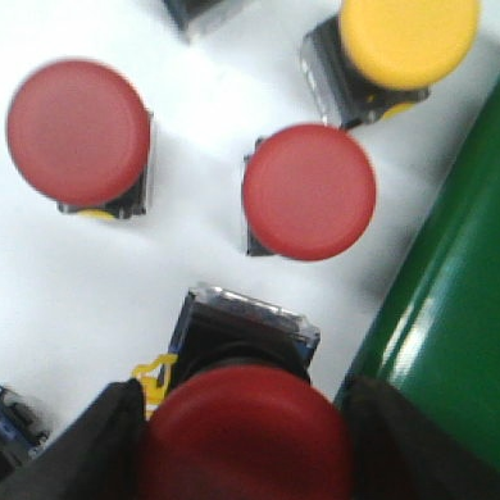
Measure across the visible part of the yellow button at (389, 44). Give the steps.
True size ≈ 3.5 cm
Endpoints: (342, 44), (471, 44)
Size in pixels = 471 − 342 = 129 px
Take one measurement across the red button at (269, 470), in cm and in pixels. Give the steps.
True size ≈ 3.8 cm
Endpoints: (140, 470), (350, 470)
Size in pixels = 350 − 140 = 210 px
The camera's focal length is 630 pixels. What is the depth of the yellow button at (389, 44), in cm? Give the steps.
Distance from the camera = focal length × true size / size in pixels = 630 × 3.5 / 129 = 17.1 cm
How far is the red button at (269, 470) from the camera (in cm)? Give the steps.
Distance from the camera = focal length × true size / size in pixels = 630 × 3.8 / 210 = 11.4 cm
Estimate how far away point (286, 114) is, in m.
0.25
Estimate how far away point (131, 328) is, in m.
0.25
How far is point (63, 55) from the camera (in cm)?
24.2
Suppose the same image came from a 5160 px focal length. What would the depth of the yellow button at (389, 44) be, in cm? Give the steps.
Distance from the camera = focal length × true size / size in pixels = 5160 × 3.5 / 129 = 140.0 cm
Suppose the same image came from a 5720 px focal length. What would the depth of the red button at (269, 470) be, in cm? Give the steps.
Distance from the camera = focal length × true size / size in pixels = 5720 × 3.8 / 210 = 103.5 cm
